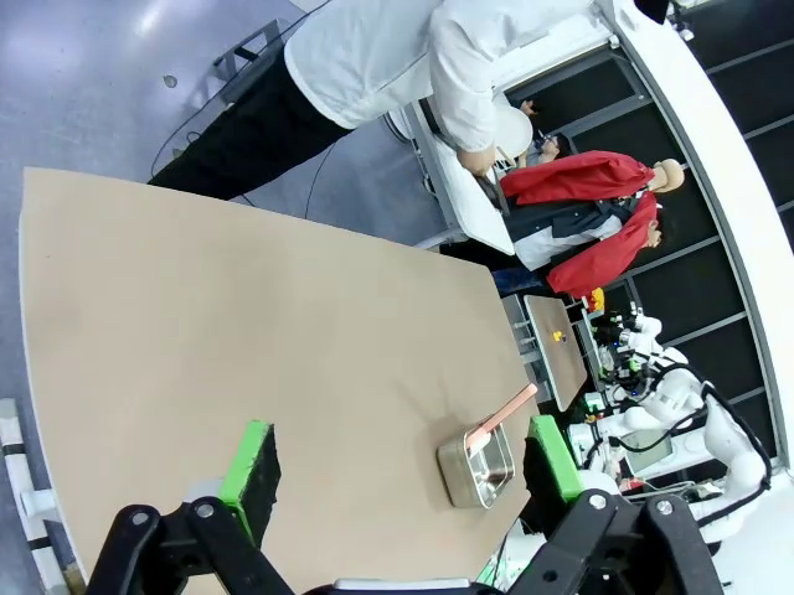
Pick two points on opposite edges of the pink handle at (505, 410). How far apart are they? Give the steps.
Actual size ≈ 14.0 cm
Opposite edges: (465, 444), (535, 386)
Apparent size = √((535 − 465)² + (444 − 386)²) = 91 px
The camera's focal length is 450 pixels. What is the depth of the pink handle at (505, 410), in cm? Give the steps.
Depth = focal length × actual size ÷ apparent size = 450 × 14.0 ÷ 91 = 69.2 cm
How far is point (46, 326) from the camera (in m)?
0.263
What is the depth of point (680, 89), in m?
3.527
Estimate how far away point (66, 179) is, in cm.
30.8
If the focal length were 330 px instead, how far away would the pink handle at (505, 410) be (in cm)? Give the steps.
Depth = focal length × actual size ÷ apparent size = 330 × 14.0 ÷ 91 = 50.8 cm
